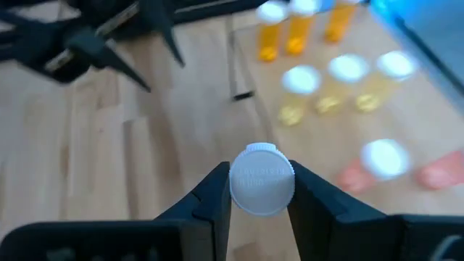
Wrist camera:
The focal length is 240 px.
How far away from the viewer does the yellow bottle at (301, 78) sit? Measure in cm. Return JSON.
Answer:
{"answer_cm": 19}
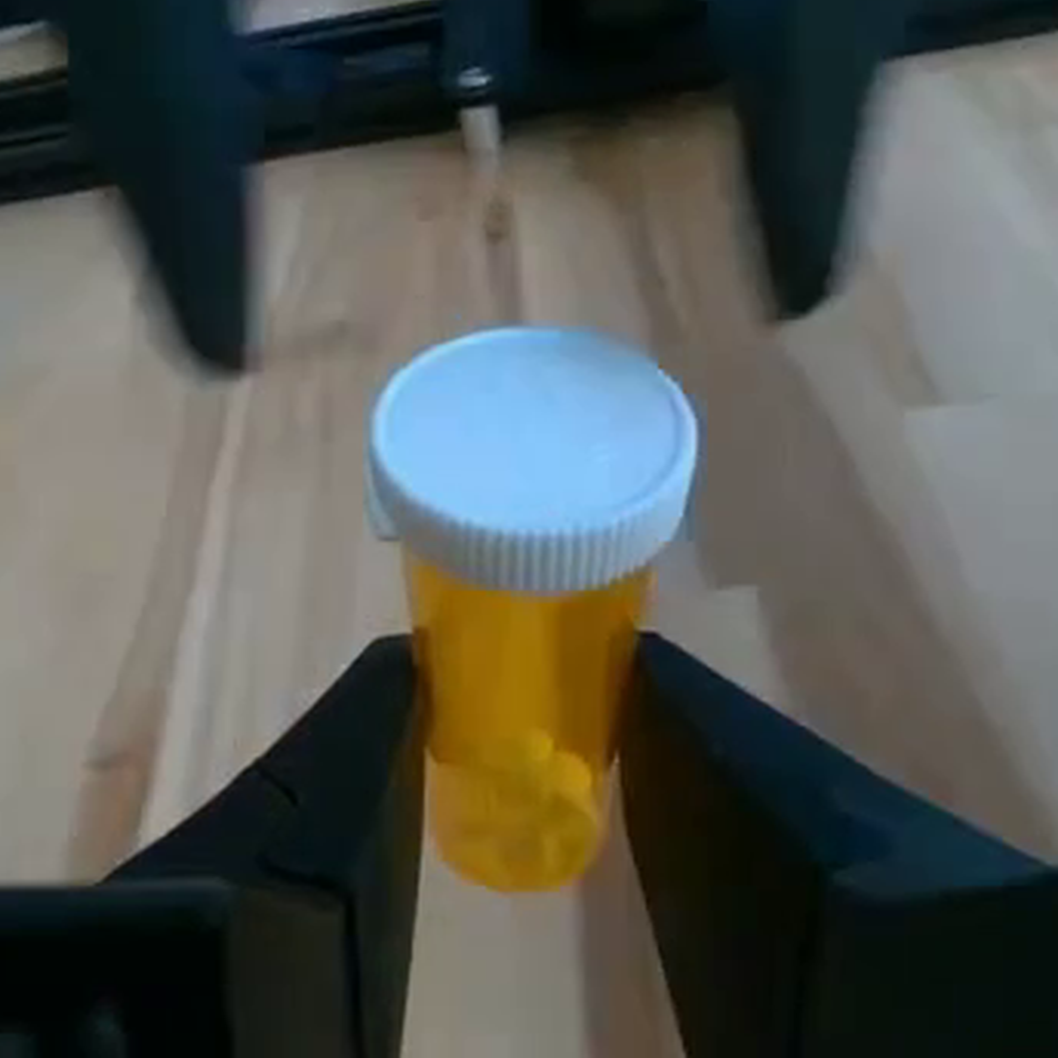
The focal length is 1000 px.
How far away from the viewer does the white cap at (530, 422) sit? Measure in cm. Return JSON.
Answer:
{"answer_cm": 8}
